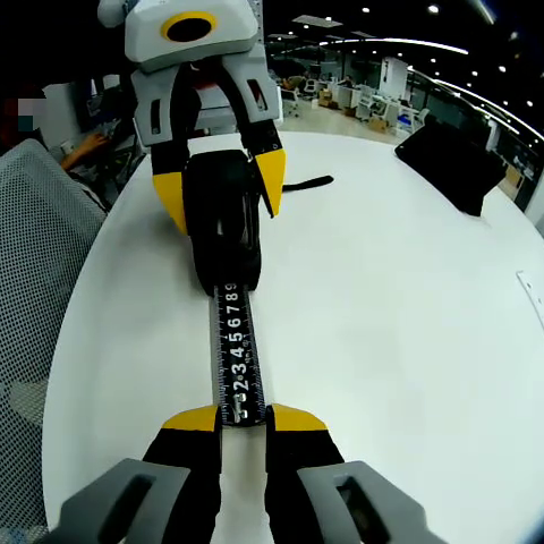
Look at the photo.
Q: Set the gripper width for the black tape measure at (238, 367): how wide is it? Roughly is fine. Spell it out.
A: Two centimetres.
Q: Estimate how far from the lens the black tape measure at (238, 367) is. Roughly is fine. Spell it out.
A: Thirteen centimetres.
